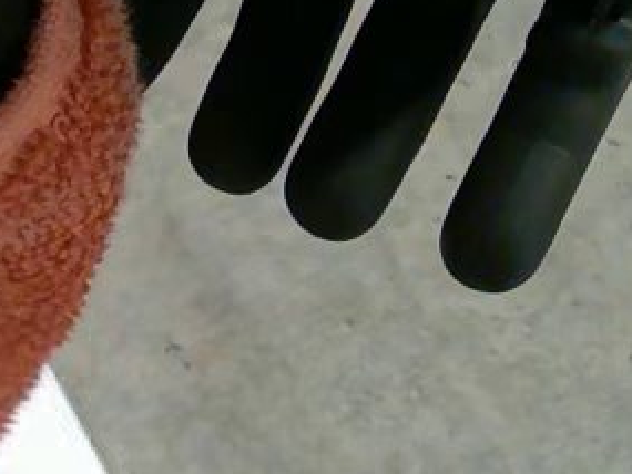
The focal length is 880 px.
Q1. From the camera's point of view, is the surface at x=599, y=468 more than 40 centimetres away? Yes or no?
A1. yes

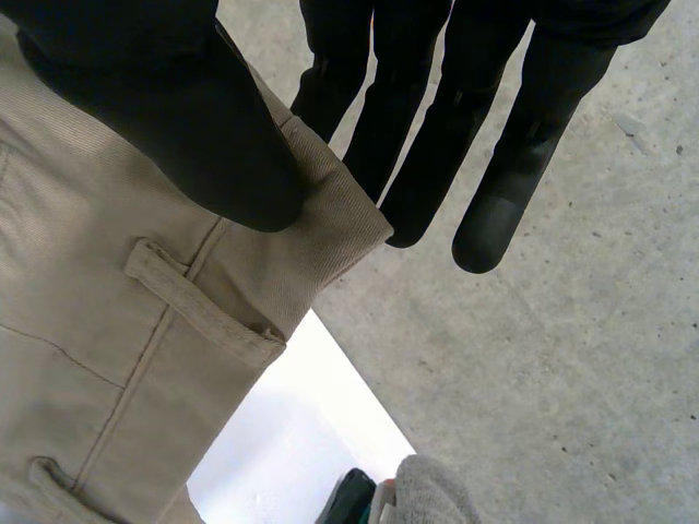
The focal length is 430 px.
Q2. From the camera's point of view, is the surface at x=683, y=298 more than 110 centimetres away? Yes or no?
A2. no

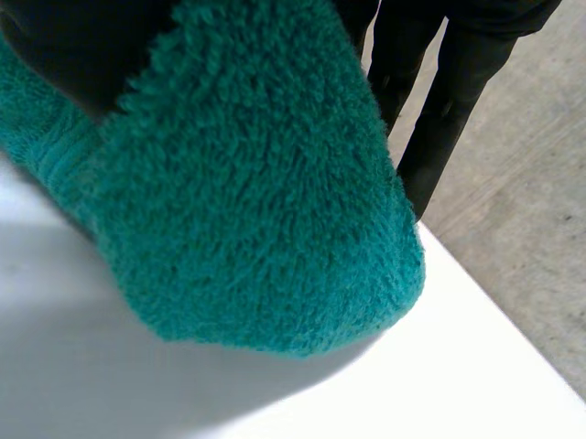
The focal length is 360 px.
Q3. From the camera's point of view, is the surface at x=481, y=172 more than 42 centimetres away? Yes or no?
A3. yes

